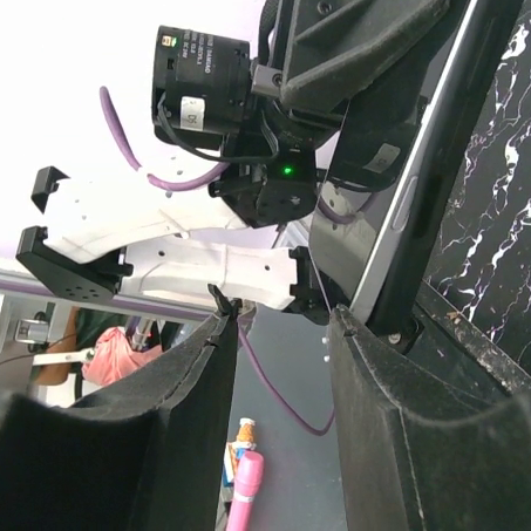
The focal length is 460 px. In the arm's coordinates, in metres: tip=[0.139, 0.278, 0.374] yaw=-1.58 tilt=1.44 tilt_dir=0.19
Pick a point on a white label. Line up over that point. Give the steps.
White label: pixel (191, 113)
Spot straight below the gripper: right of the image
Offset right in the image ≈ -0.074 m
Offset up in the image ≈ 0.140 m
Image right, in the arm's axes = (cos(yaw), sin(yaw)) = (cos(-1.58), sin(-1.58)) = (-0.009, -1.000)
Image up, in the arm's axes = (-sin(yaw), cos(yaw)) = (1.000, -0.009)
Move = offset right × image right + offset up × image up = -0.074 × (-0.009, -1.000) + 0.140 × (1.000, -0.009) = (0.141, 0.073) m
New position = tip + move = (0.139, 0.278) + (0.141, 0.073) = (0.280, 0.351) m
Length of the move = √(0.141² + 0.073²) = 0.159 m
Already lined up (within 0.02 m)? 0.159 ≥ 0.02, so no
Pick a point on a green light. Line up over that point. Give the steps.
Green light: pixel (287, 169)
Spot straight below the gripper: right of the image
Offset right in the image ≈ -0.086 m
Offset up in the image ≈ 0.139 m
Image right, in the arm's axes = (cos(yaw), sin(yaw)) = (cos(-1.58), sin(-1.58)) = (-0.009, -1.000)
Image up, in the arm's axes = (-sin(yaw), cos(yaw)) = (1.000, -0.009)
Move = offset right × image right + offset up × image up = -0.086 × (-0.009, -1.000) + 0.139 × (1.000, -0.009) = (0.140, 0.085) m
New position = tip + move = (0.139, 0.278) + (0.140, 0.085) = (0.279, 0.363) m
Length of the move = √(0.140² + 0.085²) = 0.164 m
Already lined up (within 0.02 m)? 0.164 ≥ 0.02, so no
